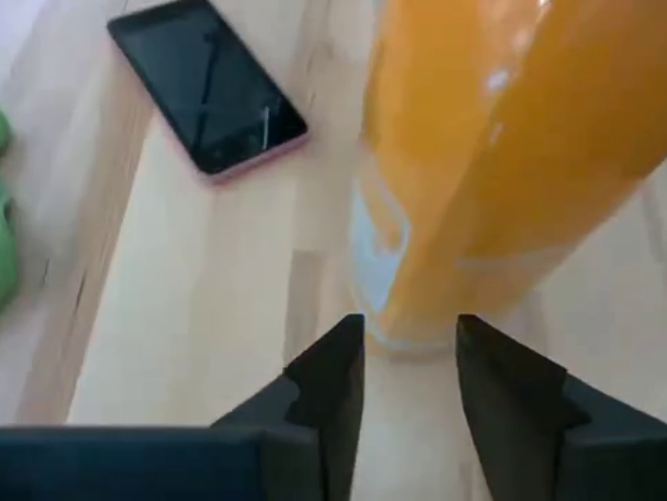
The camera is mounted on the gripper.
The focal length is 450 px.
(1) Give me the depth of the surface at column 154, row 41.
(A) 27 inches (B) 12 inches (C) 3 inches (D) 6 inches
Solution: (B)
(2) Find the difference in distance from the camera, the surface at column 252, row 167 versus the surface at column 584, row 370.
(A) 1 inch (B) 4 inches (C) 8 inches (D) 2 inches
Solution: (D)
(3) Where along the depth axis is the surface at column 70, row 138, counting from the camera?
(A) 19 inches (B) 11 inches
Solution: (B)
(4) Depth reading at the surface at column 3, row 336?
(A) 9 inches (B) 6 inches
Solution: (A)
